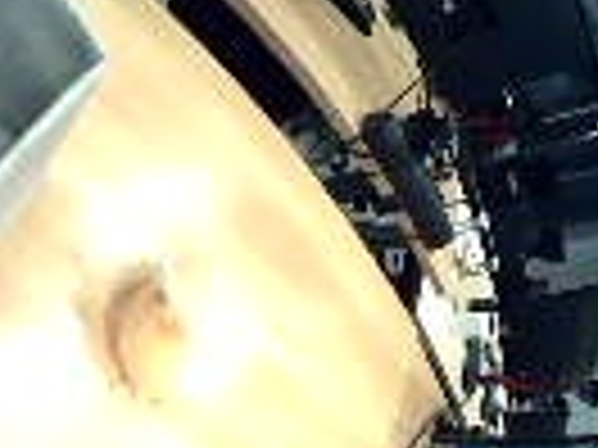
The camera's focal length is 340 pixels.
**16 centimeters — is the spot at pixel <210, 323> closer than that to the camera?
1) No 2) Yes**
1

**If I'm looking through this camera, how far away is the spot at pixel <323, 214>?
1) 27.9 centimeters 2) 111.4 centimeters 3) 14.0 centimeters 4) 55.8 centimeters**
4

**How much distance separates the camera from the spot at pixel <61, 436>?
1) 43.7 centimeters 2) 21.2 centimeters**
2

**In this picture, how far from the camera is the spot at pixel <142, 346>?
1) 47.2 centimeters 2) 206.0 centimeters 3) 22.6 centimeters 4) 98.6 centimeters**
3

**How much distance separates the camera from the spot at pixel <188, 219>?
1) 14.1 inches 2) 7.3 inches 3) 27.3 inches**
1

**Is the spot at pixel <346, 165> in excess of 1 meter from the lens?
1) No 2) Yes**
2

